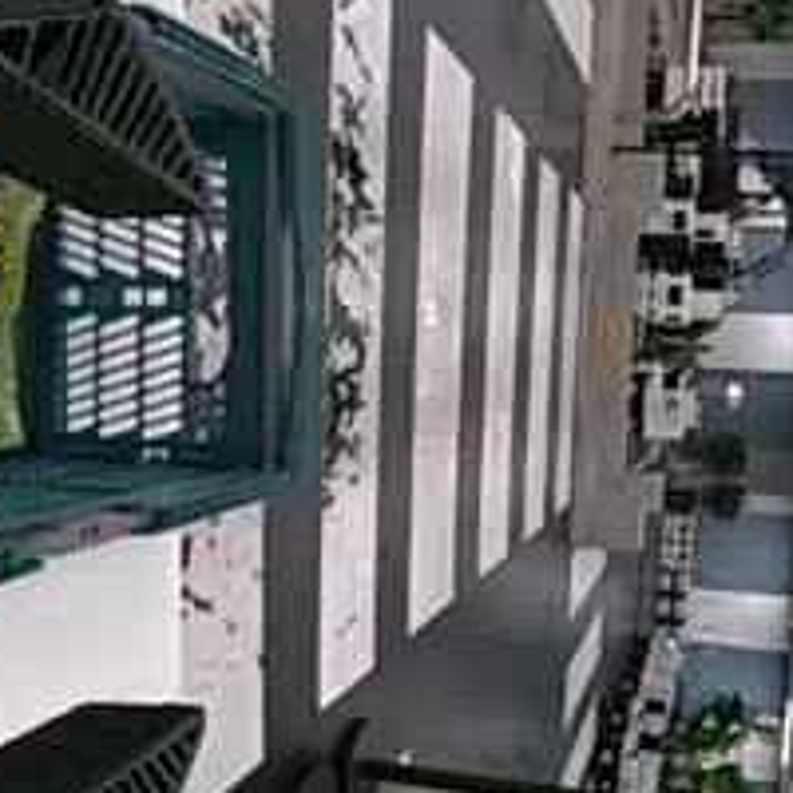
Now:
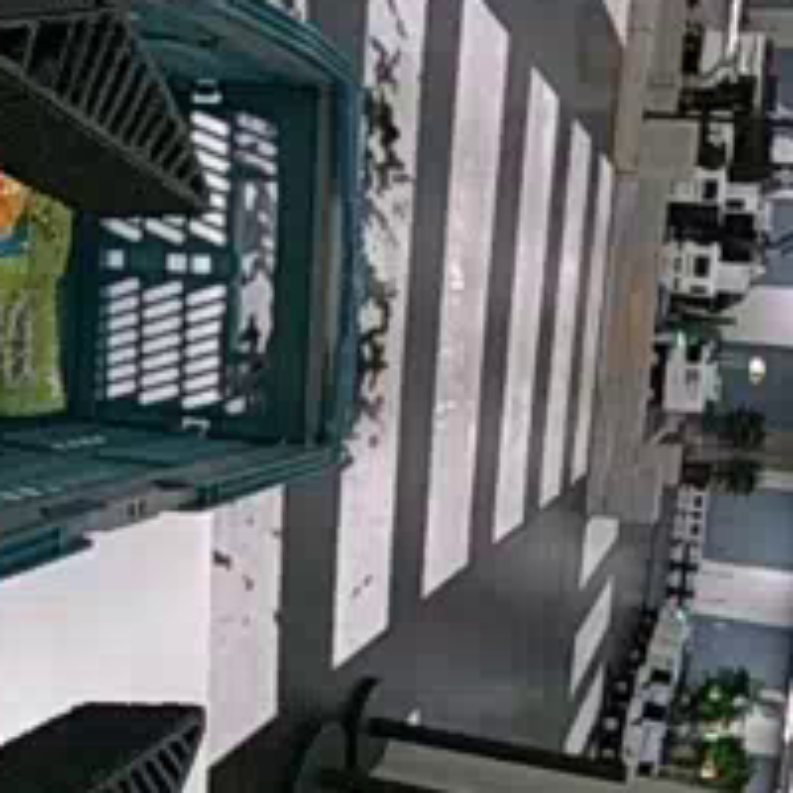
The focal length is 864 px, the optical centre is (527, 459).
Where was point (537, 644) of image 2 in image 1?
[527, 678]
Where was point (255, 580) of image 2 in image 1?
[237, 624]
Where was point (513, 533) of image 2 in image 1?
[498, 566]
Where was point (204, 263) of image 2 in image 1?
[160, 296]
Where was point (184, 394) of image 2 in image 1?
[143, 425]
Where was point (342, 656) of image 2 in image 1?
[330, 697]
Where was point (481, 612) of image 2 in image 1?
[470, 647]
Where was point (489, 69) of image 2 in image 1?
[454, 111]
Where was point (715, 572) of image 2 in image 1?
[704, 600]
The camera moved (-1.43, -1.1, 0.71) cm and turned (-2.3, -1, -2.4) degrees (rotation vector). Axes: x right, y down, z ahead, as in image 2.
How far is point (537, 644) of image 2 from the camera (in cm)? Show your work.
In image 1: (527, 678)
Lens distortion: small
Without the rotation = (527, 678) rotated by (2.3, 1, 2.4) degrees = (534, 642)
Disparity in x = 534 - 537 = -3 px, too small to triangulate
Estimated depth ≈ 560.1 cm
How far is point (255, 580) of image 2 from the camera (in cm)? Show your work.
In image 1: (237, 624)
Lens distortion: small
Without the rotation = (237, 624) rotated by (2.3, 1, 2.4) degrees = (250, 576)
Disparity in x = 250 - 255 = -5 px, too small to triangulate
Estimated depth ≈ 211.2 cm
